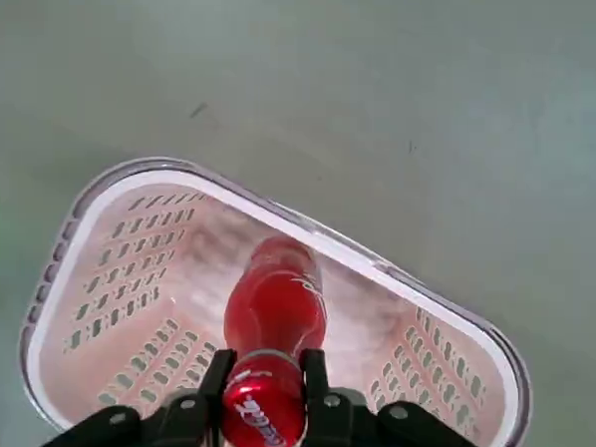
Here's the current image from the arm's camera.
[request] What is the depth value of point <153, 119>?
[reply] ~0.38 m.
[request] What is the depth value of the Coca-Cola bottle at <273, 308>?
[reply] ~0.16 m.
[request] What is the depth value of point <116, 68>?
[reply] ~0.37 m.
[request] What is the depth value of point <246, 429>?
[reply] ~0.12 m.
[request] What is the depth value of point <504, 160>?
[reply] ~0.36 m.
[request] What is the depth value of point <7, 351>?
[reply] ~0.45 m.
